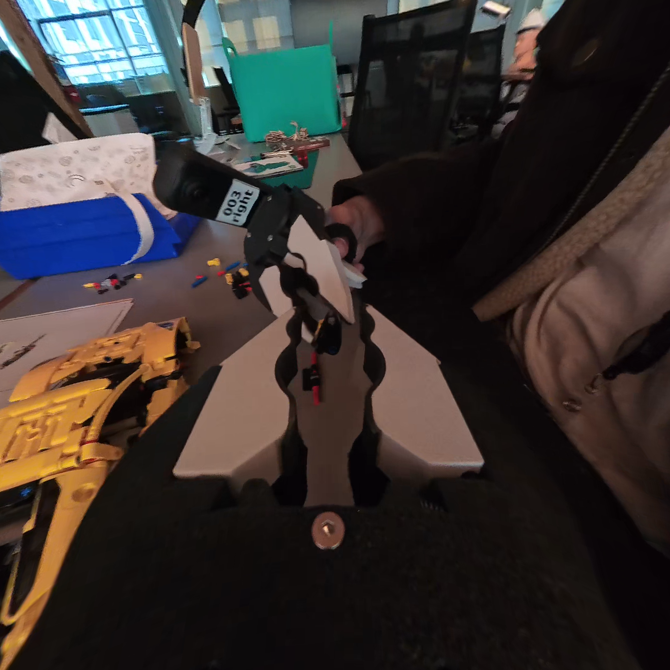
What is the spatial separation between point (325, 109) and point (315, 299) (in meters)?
1.22

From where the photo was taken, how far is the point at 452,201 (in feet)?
0.98

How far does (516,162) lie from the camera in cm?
23.7

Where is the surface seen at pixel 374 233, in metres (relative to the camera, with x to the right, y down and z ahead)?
(0.042, -0.107, 0.297)

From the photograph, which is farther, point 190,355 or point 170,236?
point 170,236

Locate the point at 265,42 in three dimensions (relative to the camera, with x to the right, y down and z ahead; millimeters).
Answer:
(-1243, -5199, 4994)

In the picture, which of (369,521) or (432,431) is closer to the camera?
(369,521)

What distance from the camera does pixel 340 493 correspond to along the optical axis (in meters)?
0.18

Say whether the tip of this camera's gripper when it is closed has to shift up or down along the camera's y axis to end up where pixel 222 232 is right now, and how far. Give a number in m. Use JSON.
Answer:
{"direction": "up", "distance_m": 0.170}

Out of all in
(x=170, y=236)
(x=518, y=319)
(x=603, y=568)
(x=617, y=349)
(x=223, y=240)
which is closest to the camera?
(x=603, y=568)

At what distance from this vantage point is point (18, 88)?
1.01m

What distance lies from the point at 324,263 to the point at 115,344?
0.20 meters

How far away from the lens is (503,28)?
2.30 meters

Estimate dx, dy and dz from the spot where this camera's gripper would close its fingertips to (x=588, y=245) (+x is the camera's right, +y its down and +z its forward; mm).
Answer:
(185, -51, 53)

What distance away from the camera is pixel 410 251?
321 millimetres

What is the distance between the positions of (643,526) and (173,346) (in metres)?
0.32

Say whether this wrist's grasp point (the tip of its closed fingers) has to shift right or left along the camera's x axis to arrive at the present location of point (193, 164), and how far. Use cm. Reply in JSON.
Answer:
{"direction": "left", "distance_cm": 9.8}

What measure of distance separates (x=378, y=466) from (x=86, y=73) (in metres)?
7.37

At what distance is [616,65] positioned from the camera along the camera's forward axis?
0.557ft

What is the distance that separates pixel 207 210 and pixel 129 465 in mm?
218

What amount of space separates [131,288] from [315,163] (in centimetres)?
64.0

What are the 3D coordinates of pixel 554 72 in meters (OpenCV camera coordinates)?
(0.154, -0.184, 0.198)

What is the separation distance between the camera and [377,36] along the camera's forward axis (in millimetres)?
1004

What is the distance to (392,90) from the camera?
3.335ft

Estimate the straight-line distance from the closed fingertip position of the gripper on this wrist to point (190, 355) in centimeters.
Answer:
20.2

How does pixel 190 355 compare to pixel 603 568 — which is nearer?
pixel 603 568

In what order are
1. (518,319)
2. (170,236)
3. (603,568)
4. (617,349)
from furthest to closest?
(170,236), (518,319), (617,349), (603,568)
